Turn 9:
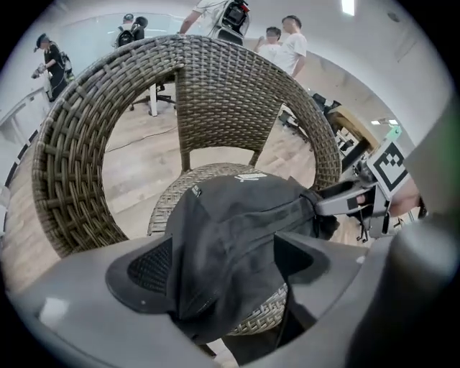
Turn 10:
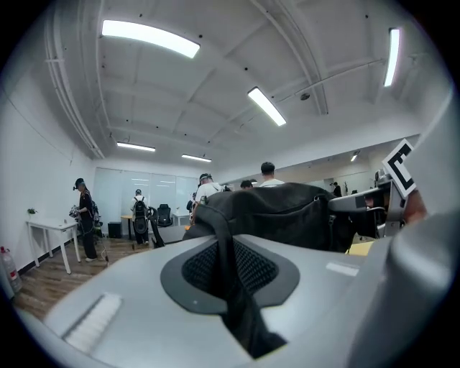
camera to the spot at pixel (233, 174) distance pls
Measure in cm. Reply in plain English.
499 cm, roughly.

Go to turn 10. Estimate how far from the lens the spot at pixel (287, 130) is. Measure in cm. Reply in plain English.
Close to 311 cm.

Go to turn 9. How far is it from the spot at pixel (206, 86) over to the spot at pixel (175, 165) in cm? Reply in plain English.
I'd say 69 cm.

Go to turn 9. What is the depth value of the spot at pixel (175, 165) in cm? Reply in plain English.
Roughly 77 cm from the viewpoint.

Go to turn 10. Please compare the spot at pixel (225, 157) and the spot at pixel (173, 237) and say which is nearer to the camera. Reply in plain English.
It looks like the spot at pixel (173, 237) is nearer.

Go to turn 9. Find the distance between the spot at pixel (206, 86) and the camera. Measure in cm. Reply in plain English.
Looks like 18 cm.

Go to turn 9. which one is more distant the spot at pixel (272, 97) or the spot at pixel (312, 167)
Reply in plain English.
That's the spot at pixel (312, 167).

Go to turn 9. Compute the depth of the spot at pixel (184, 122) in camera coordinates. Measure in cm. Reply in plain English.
It's 22 cm away.

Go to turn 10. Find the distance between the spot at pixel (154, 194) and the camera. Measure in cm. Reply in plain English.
Maybe 386 cm.

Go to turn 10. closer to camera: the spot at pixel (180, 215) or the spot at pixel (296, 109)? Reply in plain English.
The spot at pixel (296, 109) is closest.

